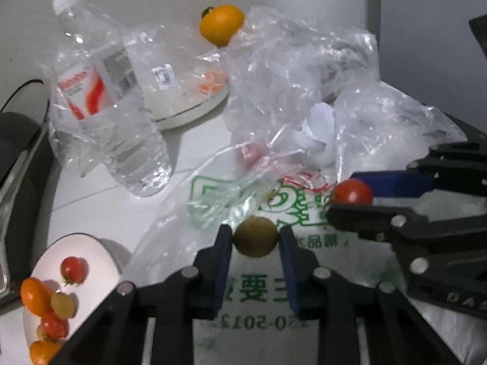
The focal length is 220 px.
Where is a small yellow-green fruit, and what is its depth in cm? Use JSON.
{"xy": [256, 237], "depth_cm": 11.7}
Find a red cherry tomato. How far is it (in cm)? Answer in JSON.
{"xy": [352, 192], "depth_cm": 12.2}
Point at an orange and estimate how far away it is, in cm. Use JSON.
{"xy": [221, 28], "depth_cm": 33.9}
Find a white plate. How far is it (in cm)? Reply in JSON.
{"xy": [89, 250], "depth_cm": 15.2}
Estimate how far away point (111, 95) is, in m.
0.136
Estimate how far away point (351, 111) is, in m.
0.167
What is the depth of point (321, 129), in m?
0.168
